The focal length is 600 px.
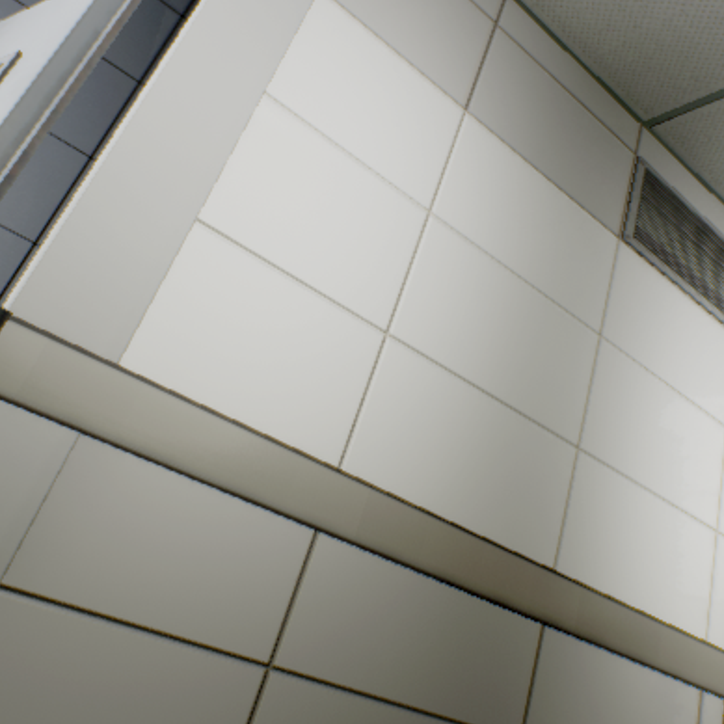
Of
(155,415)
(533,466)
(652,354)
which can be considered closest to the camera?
(155,415)

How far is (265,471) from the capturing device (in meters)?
1.69

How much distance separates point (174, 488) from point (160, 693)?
0.48m

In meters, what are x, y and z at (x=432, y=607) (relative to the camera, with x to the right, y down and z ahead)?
(0.22, 0.76, 2.05)

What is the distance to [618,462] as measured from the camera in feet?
8.58

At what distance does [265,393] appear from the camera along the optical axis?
176 centimetres

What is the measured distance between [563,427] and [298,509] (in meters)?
1.20

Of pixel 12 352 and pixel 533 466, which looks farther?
pixel 533 466

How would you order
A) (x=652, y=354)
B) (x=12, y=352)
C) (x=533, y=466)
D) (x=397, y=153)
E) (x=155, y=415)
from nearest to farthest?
(x=12, y=352) < (x=155, y=415) < (x=397, y=153) < (x=533, y=466) < (x=652, y=354)

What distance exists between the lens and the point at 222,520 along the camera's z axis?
1.68 m

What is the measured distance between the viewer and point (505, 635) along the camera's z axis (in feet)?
7.24

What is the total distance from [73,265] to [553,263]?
6.08 feet

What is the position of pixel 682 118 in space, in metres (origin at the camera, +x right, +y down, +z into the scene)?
(1.54, -1.19, 2.80)

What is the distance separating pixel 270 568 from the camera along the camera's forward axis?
1749 millimetres

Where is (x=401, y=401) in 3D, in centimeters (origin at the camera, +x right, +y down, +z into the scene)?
(13, 12, 202)

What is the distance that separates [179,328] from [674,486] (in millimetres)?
2310

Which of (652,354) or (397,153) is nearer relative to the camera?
(397,153)

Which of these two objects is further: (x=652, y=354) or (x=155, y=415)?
(x=652, y=354)

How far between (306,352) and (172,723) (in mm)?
982

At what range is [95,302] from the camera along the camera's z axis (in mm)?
1476

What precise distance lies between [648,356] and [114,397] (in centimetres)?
232

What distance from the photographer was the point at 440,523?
202cm

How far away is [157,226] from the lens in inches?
61.6
